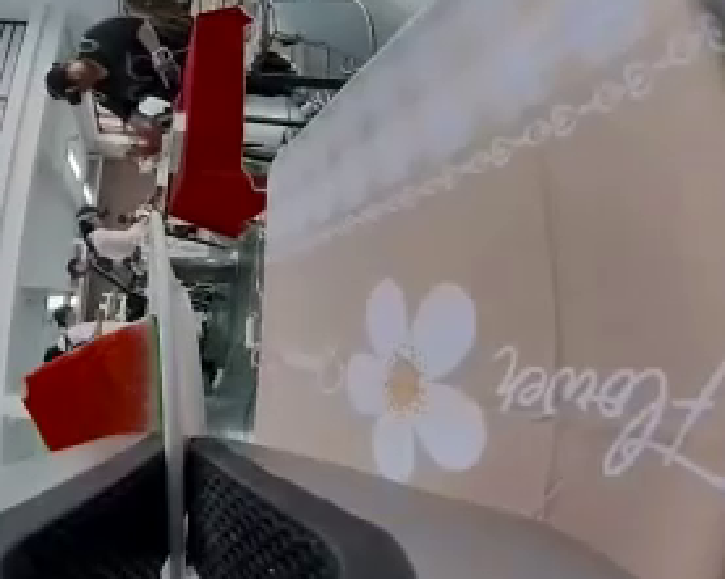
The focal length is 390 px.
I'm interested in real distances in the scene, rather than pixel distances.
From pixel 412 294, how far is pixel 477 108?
15.3 cm

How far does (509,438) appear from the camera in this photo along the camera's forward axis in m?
0.262

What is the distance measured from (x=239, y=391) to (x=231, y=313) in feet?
2.429

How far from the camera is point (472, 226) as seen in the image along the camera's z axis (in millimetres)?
301

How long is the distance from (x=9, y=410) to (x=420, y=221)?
16.593 feet

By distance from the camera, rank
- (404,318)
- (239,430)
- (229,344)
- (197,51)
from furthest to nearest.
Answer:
(229,344)
(239,430)
(197,51)
(404,318)

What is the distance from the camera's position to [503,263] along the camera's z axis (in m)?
0.277

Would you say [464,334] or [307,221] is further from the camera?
[307,221]

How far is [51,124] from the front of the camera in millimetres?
3898

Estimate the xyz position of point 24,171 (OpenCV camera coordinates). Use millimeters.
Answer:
(-3735, -1356, 3272)

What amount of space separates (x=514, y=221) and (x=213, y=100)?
4.301 feet

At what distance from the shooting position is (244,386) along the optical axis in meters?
2.825

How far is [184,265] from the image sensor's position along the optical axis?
9.888 feet

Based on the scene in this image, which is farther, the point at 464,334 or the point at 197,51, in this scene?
the point at 197,51

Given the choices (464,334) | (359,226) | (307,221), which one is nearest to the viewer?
(464,334)

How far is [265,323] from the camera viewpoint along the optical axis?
25.60 inches

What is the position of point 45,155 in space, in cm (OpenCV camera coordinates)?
(-405.1, -179.7, 391.0)

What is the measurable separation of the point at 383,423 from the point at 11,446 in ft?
18.201

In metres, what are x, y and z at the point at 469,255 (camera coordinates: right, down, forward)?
(0.076, -0.023, 0.302)

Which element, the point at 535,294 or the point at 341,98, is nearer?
the point at 535,294

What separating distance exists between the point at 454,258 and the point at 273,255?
38.9 cm

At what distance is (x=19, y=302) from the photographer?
363.9 cm

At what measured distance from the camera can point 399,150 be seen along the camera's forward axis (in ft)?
1.211
